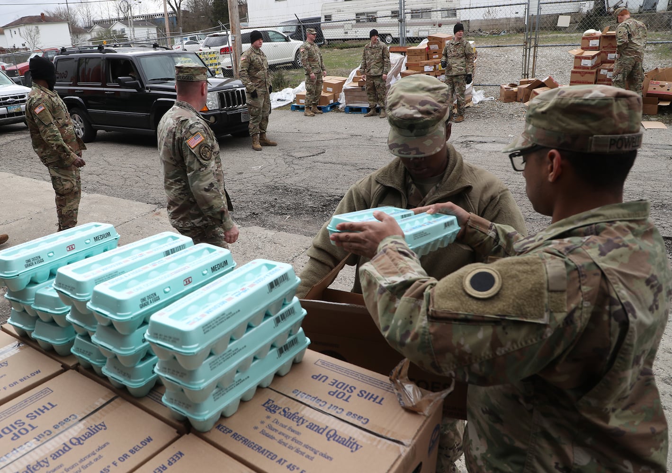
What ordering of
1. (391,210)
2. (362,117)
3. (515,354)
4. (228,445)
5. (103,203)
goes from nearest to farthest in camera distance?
(515,354), (228,445), (391,210), (103,203), (362,117)

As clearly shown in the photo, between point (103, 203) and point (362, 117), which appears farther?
point (362, 117)

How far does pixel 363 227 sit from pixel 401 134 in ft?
2.31

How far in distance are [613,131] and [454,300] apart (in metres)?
0.56

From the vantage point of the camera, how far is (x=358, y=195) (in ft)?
8.12

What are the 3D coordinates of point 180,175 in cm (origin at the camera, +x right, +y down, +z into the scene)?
(-120, -47, 387)

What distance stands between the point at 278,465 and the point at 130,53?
10753 mm

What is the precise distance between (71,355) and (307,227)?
4207mm

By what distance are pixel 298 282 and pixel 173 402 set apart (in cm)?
55

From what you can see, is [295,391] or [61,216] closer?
[295,391]

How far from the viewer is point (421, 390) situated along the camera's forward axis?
5.33ft

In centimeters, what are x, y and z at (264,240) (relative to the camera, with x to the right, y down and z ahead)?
(-82, 5, 578)

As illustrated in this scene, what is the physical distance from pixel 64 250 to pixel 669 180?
25.1 ft

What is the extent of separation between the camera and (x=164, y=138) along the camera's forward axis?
3.79 metres

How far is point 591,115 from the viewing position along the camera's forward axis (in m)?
1.21

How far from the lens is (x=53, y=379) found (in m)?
1.81

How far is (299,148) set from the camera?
1007 cm

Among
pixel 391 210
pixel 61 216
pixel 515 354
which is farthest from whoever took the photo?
pixel 61 216

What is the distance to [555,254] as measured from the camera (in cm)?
118

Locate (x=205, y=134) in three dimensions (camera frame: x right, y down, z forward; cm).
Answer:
(-98, -77, 376)

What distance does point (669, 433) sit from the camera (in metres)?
2.78

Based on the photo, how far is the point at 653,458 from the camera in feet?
4.36

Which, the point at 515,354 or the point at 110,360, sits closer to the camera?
the point at 515,354
